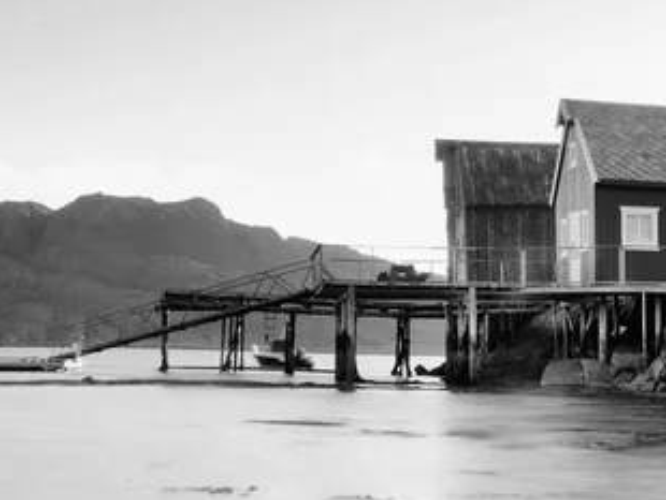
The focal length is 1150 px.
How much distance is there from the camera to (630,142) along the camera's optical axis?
4443cm

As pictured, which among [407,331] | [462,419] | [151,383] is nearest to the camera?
[462,419]

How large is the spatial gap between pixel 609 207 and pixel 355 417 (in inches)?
593

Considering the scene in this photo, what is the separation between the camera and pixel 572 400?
125ft

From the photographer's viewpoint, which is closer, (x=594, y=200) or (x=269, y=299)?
(x=594, y=200)

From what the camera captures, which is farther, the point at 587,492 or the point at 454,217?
the point at 454,217

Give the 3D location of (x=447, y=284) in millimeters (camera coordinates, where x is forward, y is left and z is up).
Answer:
(45611, -4592, -1371)

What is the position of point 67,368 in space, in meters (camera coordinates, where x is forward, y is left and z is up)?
(74.51, 16.99, -7.58)

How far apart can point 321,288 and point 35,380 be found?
55.3 ft

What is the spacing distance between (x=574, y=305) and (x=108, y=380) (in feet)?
75.0

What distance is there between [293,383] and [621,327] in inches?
663

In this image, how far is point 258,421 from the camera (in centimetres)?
3192

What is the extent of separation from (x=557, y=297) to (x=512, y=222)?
7944mm

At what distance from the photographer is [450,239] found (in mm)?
57888

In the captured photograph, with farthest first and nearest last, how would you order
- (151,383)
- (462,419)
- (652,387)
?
1. (151,383)
2. (652,387)
3. (462,419)

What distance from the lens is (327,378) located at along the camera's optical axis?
215 feet

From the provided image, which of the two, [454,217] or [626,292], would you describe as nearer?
[626,292]

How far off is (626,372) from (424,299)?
9800 millimetres

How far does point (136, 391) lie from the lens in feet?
160

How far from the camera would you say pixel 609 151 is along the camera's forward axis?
43.7 meters

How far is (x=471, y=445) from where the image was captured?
79.2 ft

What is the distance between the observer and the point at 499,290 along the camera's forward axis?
4655 cm

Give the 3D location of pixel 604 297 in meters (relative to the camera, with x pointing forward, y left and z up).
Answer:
(44.48, -10.63, -1.85)
